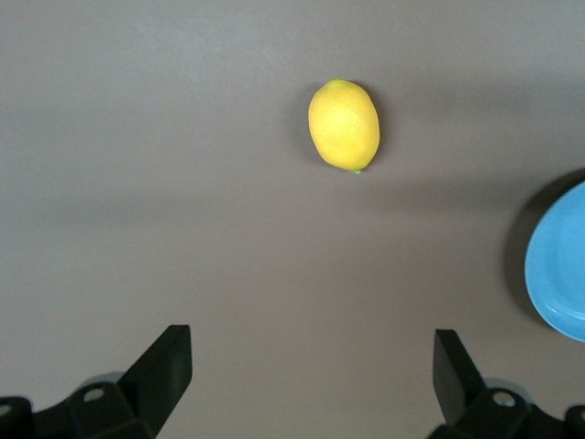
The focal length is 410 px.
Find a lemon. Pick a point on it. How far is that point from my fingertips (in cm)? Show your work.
Where the fingertips would meet: pixel (313, 349), depth ≈ 16.4 cm
Lemon: pixel (341, 114), depth ≈ 36.6 cm
Ahead = object depth - fingertip depth = 36.6 - 16.4 = 20.2 cm
Right of the fingertips ≈ 1.3 cm
Down from the fingertips ≈ -13.2 cm
Total distance = sqrt(ahead^2 + right^2 + down^2) = sqrt(20.2^2 + 1.3^2 + (-13.2)^2) = 24.2 cm
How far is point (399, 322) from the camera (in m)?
0.482
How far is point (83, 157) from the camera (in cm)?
44.9
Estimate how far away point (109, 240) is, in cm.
47.4
